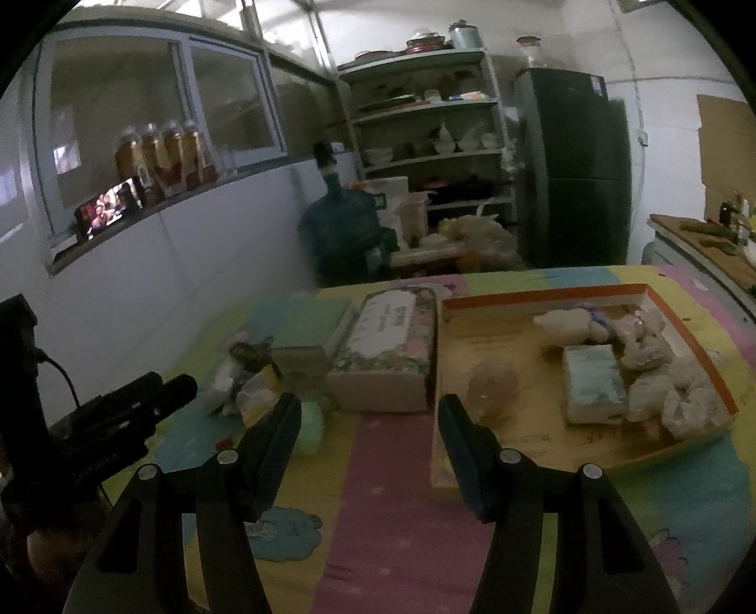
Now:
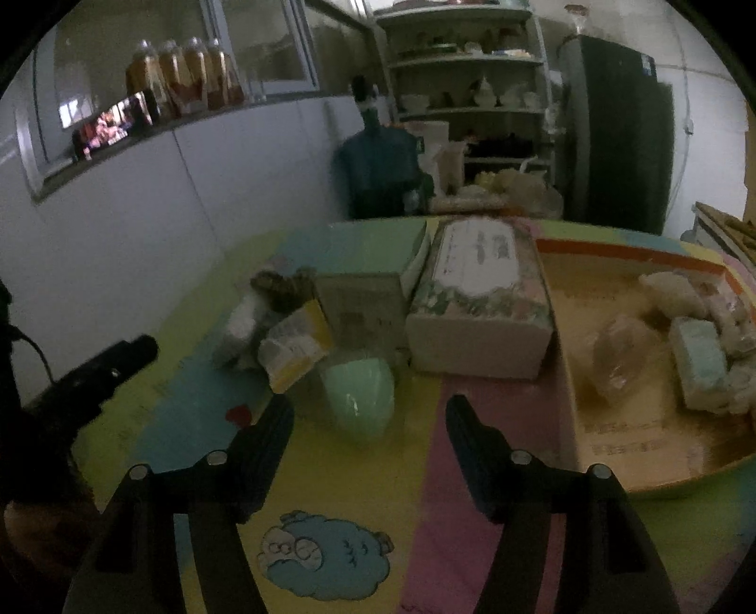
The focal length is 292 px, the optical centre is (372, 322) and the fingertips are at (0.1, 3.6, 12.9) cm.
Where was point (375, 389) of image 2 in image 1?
[309, 423]
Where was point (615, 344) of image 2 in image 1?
[479, 381]
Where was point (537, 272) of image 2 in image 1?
[428, 331]
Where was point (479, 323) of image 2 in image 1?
[369, 376]
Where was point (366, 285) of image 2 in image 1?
[302, 353]
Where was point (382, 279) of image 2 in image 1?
[311, 349]
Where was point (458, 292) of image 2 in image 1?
[359, 355]
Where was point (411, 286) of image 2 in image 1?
[333, 351]
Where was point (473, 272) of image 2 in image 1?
[372, 339]
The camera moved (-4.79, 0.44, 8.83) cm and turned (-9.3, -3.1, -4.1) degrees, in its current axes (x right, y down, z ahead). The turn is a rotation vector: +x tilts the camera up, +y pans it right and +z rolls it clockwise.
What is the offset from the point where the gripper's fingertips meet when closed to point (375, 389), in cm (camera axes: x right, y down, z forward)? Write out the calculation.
In image 1: (309, 423)
Lens distortion: too large to triangulate
Depth ≈ 15.7 cm
Right of the camera = (x - centre x) × depth / focal length = (375 - 372) × 15.7 / 292 = 0.2 cm
Down from the camera = (y - centre y) × depth / focal length = (389 - 322) × 15.7 / 292 = 3.6 cm
Offset = (right, down, depth) - fingertips = (0.2, 3.6, 15.7) - (0.1, 3.6, 12.9) = (0.1, 0.0, 2.8) cm
Would closing now pinch that exact spot? no
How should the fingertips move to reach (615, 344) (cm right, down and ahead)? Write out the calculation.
In image 1: (479, 381)
Lens distortion: too large to triangulate
Depth ≈ 12.4 cm
Right of the camera ≈ 14.0 cm
Down from the camera ≈ 1.3 cm
Offset = (right, down, depth) - fingertips = (14.0, 1.3, 12.4) - (0.1, 3.6, 12.9) = (13.9, -2.3, -0.5) cm
Would closing now pinch that exact spot? no
